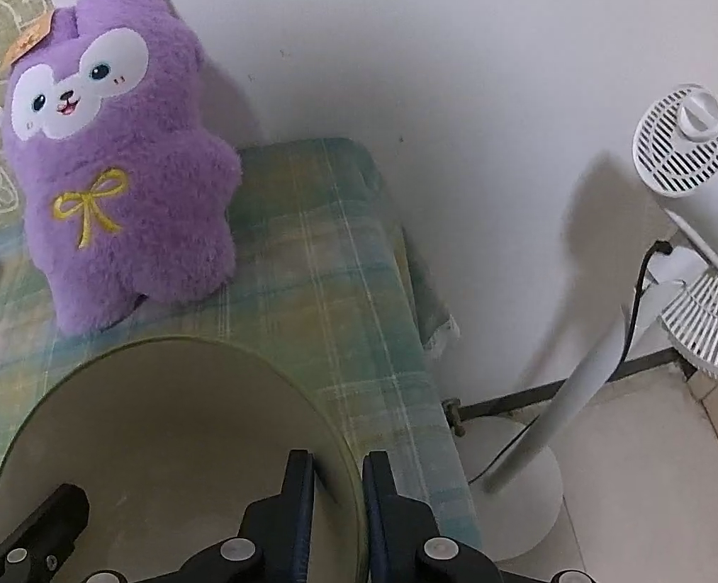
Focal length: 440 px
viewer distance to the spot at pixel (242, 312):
22.2 centimeters.
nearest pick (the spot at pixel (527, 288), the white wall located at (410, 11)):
The white wall located at (410, 11).
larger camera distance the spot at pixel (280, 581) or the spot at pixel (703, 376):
The spot at pixel (703, 376).
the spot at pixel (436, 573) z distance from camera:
6.7 centimeters.
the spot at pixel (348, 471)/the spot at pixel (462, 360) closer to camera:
The spot at pixel (348, 471).
